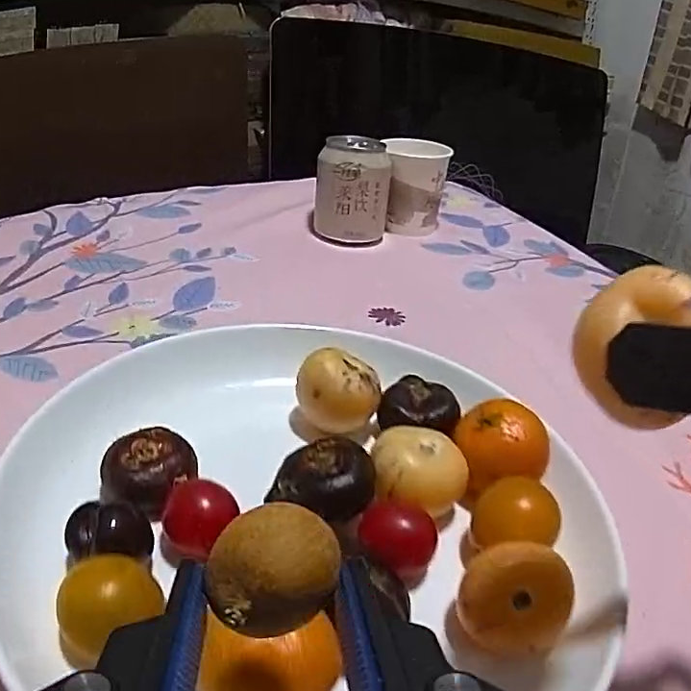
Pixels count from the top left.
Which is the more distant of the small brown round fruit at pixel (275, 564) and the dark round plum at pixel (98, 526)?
The dark round plum.
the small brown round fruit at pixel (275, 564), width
25 mm.
